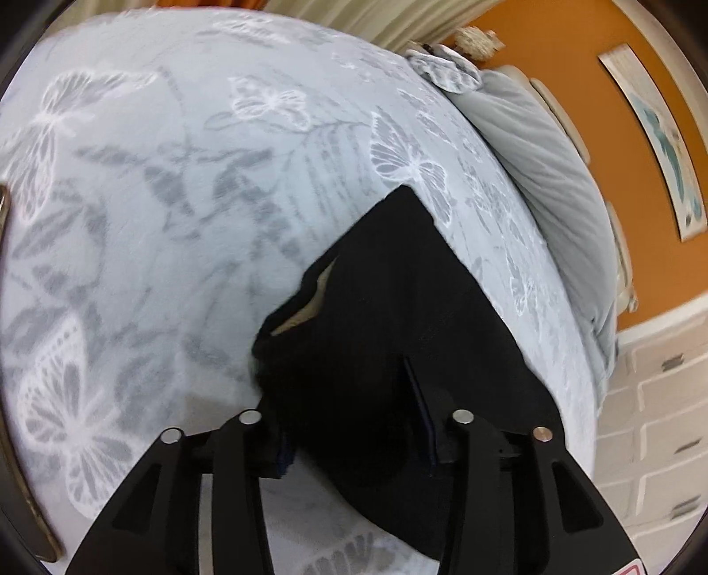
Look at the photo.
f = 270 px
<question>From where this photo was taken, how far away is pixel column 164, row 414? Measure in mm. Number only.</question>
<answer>72</answer>
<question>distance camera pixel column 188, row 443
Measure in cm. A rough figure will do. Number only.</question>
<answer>6</answer>
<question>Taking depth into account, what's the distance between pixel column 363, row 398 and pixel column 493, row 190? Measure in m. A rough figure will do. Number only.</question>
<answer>0.48</answer>
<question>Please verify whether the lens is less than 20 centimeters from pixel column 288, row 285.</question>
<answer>Yes.</answer>
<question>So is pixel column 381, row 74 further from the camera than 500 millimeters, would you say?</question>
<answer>No.</answer>
